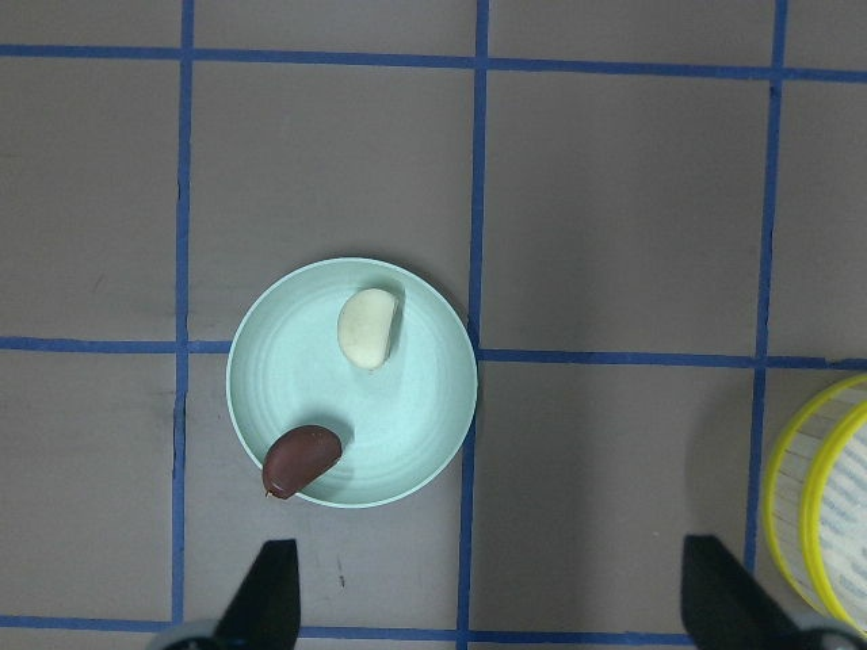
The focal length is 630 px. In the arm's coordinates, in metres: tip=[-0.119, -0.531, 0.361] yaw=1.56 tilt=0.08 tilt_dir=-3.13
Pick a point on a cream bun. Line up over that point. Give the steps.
Cream bun: pixel (366, 328)
Where the gripper would land: (453, 384)
Gap right in the image ≈ -0.068 m
Gap up in the image ≈ 0.048 m
Image right, in the arm's axes = (cos(yaw), sin(yaw)) = (cos(1.56), sin(1.56)) = (0.011, 1.000)
Image up, in the arm's axes = (-sin(yaw), cos(yaw)) = (-1.000, 0.011)
Move = gap right × image right + gap up × image up = -0.068 × (0.011, 1.000) + 0.048 × (-1.000, 0.011) = (-0.049, -0.067) m
Target = tip + move = (-0.119, -0.531) + (-0.049, -0.067) = (-0.168, -0.598) m
Distance to move = √((-0.049)² + (-0.067)²) = 0.083 m
Lined up to begin with (within 0.02 m)? 0.083 ≥ 0.02, so no
